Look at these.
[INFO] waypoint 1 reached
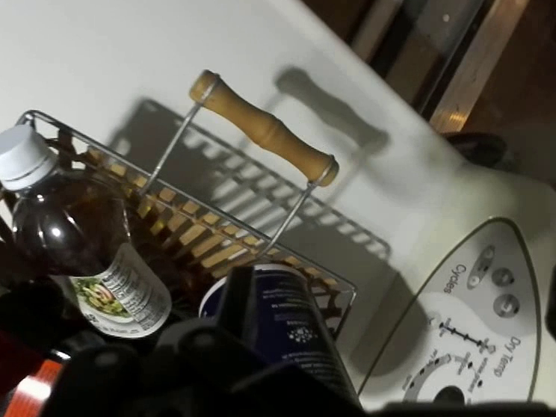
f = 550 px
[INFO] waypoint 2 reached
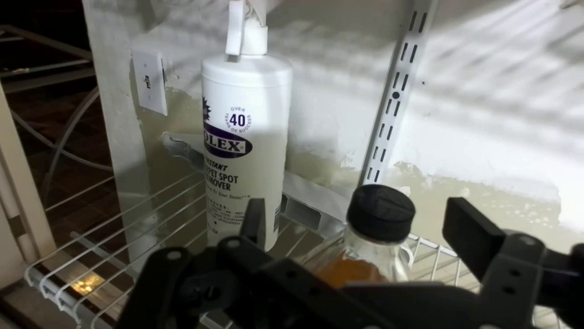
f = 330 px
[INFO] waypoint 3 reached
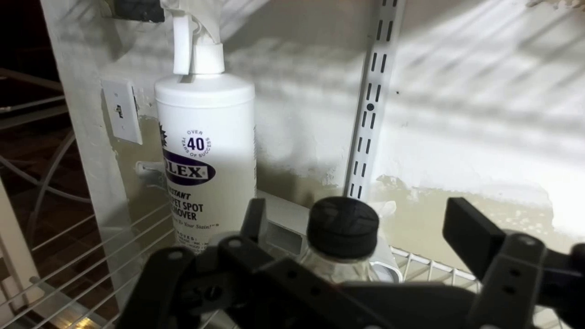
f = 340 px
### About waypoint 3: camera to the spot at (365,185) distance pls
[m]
0.422 m.

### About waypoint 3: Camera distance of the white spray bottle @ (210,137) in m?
0.257 m.

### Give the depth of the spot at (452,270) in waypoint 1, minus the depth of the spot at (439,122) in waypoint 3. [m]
0.149 m.

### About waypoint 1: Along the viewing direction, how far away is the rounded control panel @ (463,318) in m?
0.490 m.

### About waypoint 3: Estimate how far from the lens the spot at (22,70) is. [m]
2.723 m.

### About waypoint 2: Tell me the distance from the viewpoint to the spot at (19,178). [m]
1.403 m.

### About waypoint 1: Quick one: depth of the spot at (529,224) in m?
0.500 m.

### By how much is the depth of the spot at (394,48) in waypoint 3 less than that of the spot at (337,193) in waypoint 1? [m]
0.171 m.

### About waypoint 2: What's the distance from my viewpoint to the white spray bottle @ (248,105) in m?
0.274 m.

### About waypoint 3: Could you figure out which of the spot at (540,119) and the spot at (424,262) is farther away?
The spot at (424,262).

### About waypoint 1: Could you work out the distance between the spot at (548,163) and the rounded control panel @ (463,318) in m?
0.569 m.

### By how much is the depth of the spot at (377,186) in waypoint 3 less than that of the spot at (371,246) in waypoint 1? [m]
0.104 m.

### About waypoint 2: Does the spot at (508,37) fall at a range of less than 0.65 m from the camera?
Yes.

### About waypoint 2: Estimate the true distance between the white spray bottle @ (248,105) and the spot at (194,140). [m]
0.288 m.

